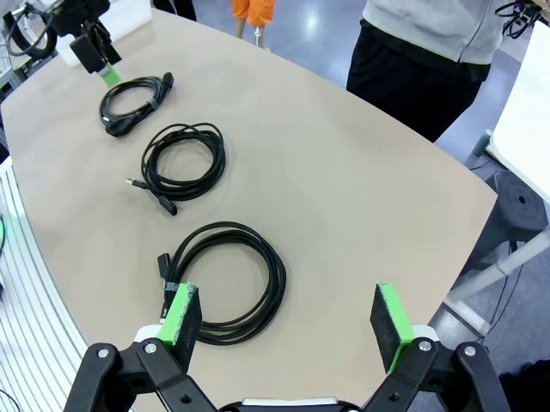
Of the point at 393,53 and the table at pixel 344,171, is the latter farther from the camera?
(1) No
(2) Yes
(1)

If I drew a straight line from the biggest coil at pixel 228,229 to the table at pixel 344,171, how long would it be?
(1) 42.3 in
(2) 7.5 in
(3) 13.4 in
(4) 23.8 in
(2)

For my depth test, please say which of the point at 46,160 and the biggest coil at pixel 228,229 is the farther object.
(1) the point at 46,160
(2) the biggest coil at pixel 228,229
(1)

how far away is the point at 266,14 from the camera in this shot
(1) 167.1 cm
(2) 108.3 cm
(1)

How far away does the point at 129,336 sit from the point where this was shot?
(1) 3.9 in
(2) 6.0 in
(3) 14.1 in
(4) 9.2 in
(3)

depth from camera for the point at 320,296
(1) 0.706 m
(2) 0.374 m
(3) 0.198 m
(2)

